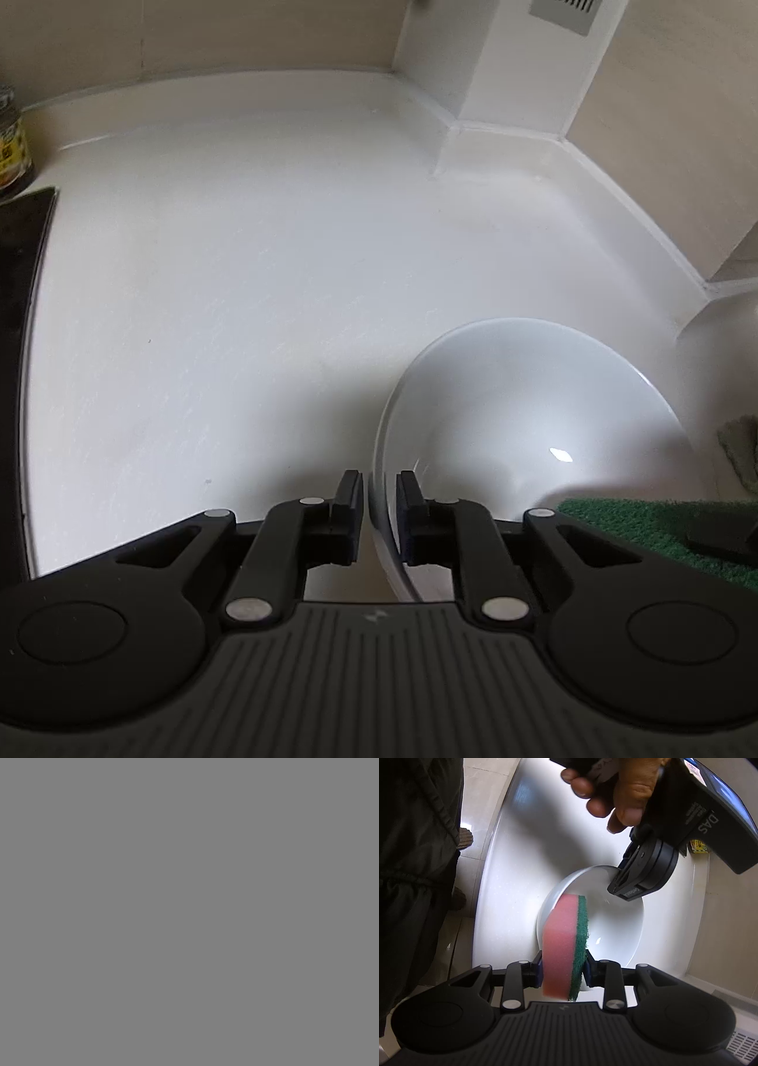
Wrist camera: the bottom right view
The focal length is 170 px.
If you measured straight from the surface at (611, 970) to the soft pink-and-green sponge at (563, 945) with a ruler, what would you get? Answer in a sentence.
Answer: The distance of the surface at (611, 970) from the soft pink-and-green sponge at (563, 945) is about 3.5 centimeters.
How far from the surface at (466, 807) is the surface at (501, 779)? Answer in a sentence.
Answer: The distance of the surface at (501, 779) from the surface at (466, 807) is about 23.8 centimeters.
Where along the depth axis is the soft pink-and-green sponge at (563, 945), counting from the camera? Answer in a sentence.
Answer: In camera coordinates, the soft pink-and-green sponge at (563, 945) has a depth of 11.0 centimeters.
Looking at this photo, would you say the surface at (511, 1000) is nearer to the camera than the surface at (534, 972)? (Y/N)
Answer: Y.
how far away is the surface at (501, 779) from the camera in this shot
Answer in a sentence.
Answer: Measured from the camera, the surface at (501, 779) is 68.7 centimeters away.
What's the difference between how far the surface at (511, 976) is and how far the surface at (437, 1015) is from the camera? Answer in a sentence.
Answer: The depth of the surface at (511, 976) minus the depth of the surface at (437, 1015) comes out to 3.8 centimeters.
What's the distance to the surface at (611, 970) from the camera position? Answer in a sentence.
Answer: The scene depth at the surface at (611, 970) is 8.6 centimeters.
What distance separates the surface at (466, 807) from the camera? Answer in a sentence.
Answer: The distance from the camera to the surface at (466, 807) is 65.0 centimeters.
